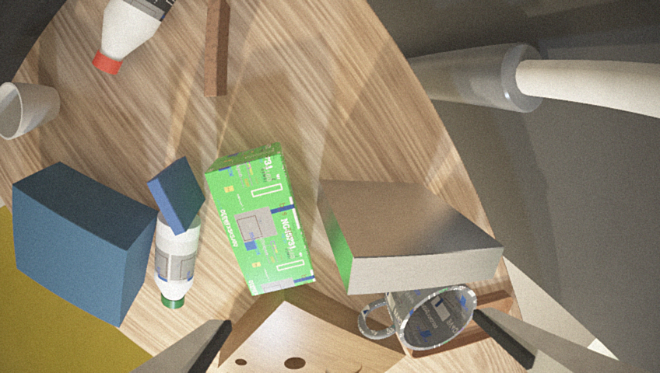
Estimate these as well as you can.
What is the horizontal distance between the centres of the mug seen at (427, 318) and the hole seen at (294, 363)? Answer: 18.2 cm
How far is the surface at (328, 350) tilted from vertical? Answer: 90 deg
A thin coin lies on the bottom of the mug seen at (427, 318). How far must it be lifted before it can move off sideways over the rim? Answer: 7.9 cm
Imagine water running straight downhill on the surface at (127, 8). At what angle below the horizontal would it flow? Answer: 15 deg
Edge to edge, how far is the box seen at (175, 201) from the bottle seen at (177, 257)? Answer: 1.1 cm
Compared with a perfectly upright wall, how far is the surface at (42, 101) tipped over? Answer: 7 deg
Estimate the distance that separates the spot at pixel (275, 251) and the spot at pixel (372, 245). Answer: 11.5 cm
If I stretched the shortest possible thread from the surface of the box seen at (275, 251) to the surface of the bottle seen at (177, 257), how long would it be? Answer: 3.4 cm
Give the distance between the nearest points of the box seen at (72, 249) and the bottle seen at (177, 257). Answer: 0.7 cm
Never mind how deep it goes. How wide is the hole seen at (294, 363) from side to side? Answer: 2.8 cm
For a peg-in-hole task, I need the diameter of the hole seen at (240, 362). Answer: 1.5 cm
